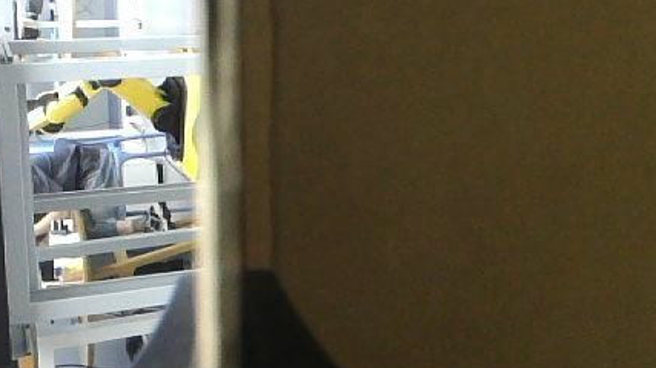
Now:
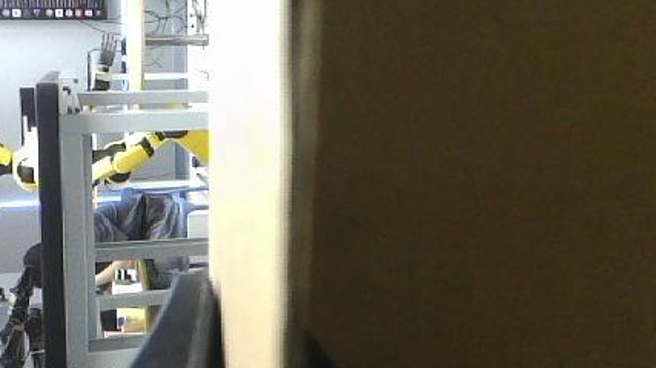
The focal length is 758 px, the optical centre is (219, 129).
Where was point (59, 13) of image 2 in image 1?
out of view
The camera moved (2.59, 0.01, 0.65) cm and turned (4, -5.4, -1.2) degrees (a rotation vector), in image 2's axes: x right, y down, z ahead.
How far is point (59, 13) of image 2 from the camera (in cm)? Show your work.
Same point in image 1: out of view, so can't triangulate
Estimated depth: about 440.9 cm
